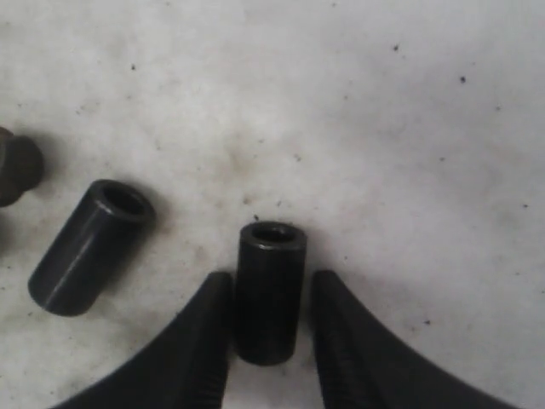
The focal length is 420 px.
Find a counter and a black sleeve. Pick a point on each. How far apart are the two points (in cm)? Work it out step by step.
Counter: at (383, 128), depth ≈ 11.2 cm
Black sleeve: at (271, 294), depth ≈ 10.4 cm
Difference in the image plane ≈ 5.2 cm
Depth difference = 11.2 - 10.4 = 0.8 cm
Straight-line distance = √(difference in the image plane² + depth difference²) = √(5.2² + 0.8²) = 5.3 cm
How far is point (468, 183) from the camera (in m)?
0.11
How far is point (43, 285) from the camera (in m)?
0.11
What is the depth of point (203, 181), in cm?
11.6
